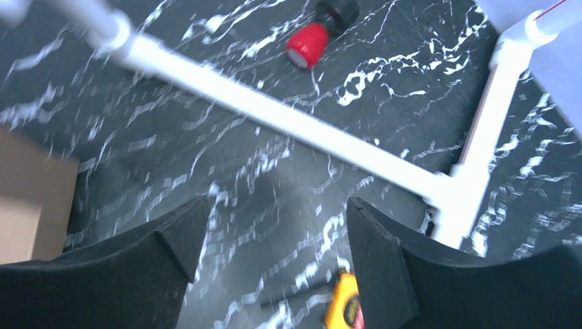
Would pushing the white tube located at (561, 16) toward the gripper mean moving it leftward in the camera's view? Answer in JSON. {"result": "yes"}
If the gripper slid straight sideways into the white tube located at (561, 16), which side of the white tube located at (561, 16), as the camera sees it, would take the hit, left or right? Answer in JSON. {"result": "left"}
